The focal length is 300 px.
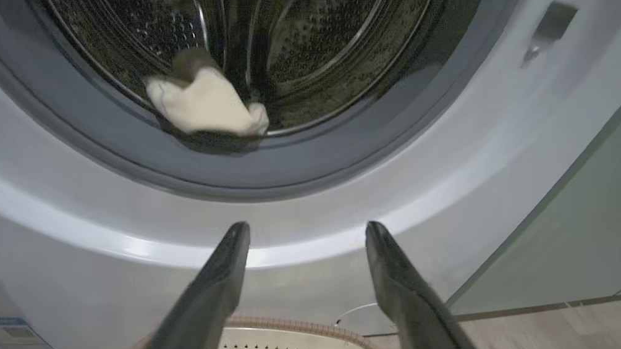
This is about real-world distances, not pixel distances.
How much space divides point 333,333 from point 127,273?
0.753 ft

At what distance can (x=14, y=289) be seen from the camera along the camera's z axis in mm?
277

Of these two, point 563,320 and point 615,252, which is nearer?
point 615,252

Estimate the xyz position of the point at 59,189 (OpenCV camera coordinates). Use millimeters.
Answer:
(-198, 12, 230)

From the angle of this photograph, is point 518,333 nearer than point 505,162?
No

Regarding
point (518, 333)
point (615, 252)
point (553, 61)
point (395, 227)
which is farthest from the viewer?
point (518, 333)

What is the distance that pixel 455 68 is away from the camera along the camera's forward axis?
0.212 m

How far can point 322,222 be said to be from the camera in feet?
0.986

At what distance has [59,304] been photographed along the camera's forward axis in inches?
11.96

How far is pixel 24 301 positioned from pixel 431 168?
1.412ft

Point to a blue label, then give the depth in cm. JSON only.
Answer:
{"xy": [7, 335], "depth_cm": 34.1}

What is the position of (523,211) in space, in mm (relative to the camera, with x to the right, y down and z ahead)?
(220, 38, 309)

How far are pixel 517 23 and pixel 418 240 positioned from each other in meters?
0.205

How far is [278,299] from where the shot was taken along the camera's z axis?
348 millimetres

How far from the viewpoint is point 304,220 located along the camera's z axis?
0.295 metres

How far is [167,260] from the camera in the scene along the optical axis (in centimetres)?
28.1

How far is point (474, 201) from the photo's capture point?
284 millimetres

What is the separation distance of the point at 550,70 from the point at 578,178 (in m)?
0.134
